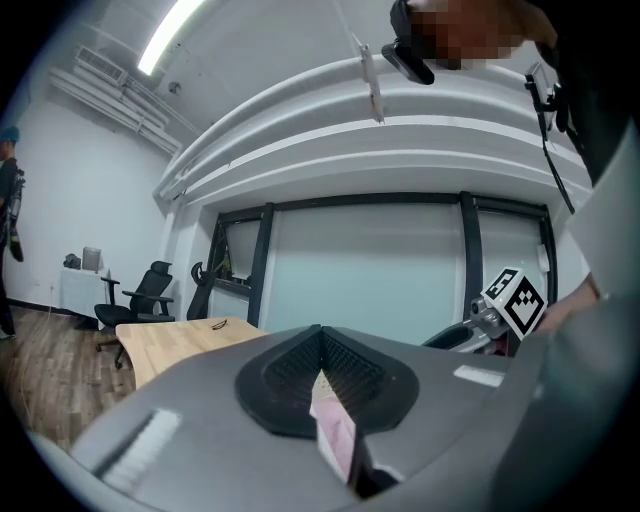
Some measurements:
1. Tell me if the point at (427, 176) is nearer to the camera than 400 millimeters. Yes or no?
No
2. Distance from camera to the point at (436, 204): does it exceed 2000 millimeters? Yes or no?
No
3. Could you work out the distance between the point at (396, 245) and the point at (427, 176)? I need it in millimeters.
~518 millimeters
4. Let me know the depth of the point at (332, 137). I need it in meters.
~0.874 meters
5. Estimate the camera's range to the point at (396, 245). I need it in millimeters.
~1039 millimeters
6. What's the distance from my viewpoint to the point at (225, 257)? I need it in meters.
~1.926 meters
